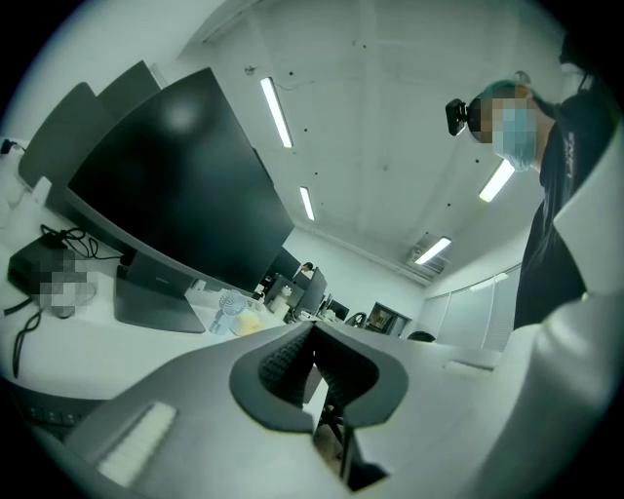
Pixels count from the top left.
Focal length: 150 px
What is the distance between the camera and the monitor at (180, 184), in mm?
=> Maybe 196 millimetres.
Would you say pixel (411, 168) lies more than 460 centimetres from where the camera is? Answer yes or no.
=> No
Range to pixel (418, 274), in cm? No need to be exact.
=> Roughly 348 centimetres.
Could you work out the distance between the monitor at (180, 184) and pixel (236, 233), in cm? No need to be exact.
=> Roughly 17 centimetres in a straight line.
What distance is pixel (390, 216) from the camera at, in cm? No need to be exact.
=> Approximately 318 centimetres.
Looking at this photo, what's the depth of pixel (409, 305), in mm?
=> Approximately 3351 millimetres.
